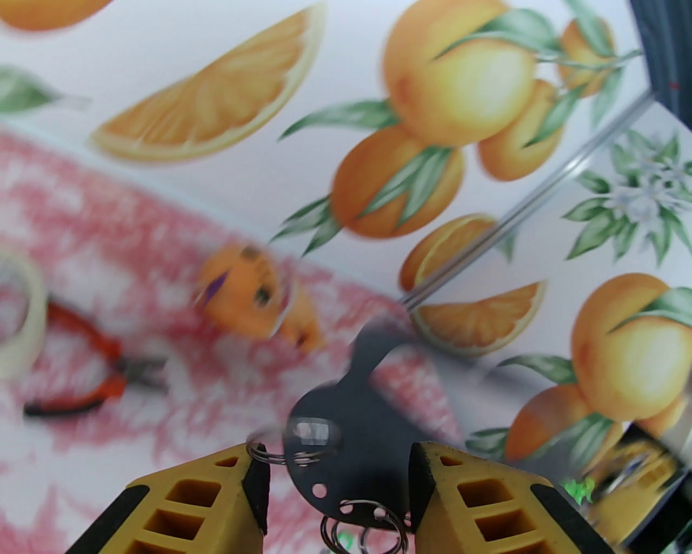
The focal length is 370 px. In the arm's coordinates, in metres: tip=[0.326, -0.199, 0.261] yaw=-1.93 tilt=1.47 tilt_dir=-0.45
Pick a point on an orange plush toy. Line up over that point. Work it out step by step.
Orange plush toy: at (246, 295)
Where the gripper would land: (117, 527)
Offset right in the image ≈ 0.037 m
Offset up in the image ≈ 0.254 m
Image right, in the arm's axes = (cos(yaw), sin(yaw)) = (cos(-1.93), sin(-1.93)) = (-0.352, -0.936)
Image up, in the arm's axes = (-sin(yaw), cos(yaw)) = (0.936, -0.352)
Move = offset right · image right + offset up · image up = 0.037 · (-0.352, -0.936) + 0.254 · (0.936, -0.352) = (0.225, -0.124) m
Goal = tip + move = (0.326, -0.199) + (0.225, -0.124) = (0.551, -0.323) m
Distance to move = √(0.225² + (-0.124)²) = 0.257 m
Already lined up (within 0.02 m)? 0.257 ≥ 0.02, so no
